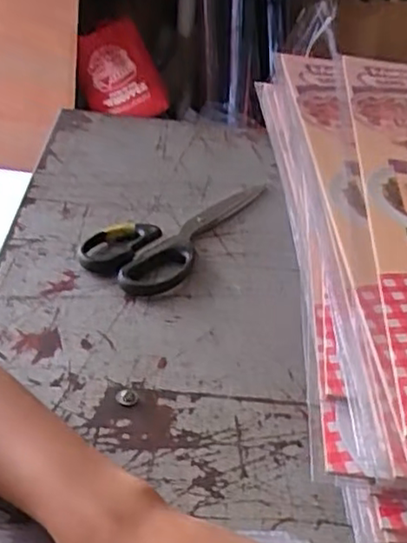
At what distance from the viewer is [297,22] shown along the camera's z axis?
2.533 metres

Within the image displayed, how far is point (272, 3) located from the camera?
2.657 meters

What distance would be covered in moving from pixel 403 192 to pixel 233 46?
6.907ft

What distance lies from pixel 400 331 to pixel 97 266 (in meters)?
0.205

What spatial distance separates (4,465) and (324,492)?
15.4cm

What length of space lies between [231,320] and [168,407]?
92mm

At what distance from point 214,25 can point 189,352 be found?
2.247 m

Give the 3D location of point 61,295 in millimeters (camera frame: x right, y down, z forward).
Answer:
(-92, 16, 433)

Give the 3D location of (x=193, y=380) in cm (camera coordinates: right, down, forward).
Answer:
(-0.6, 6.3, 38.2)

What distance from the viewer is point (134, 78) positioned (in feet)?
7.131

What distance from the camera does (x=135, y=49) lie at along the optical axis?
2.205 meters

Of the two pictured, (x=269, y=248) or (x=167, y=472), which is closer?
(x=167, y=472)

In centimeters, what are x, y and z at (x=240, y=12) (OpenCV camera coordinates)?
(13.1, -90.8, 244.4)

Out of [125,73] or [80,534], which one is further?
[125,73]

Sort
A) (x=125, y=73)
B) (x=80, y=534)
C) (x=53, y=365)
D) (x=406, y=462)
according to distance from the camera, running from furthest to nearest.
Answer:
(x=125, y=73) → (x=53, y=365) → (x=406, y=462) → (x=80, y=534)

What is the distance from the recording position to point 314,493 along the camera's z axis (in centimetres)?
32.6

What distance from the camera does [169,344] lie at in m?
0.405

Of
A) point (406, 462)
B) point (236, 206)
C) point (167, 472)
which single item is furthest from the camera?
point (236, 206)

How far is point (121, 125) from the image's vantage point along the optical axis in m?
0.659

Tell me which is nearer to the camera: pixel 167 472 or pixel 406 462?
pixel 406 462

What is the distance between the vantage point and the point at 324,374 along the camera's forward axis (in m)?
0.359

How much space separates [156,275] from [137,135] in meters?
0.233

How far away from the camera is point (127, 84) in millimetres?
2211
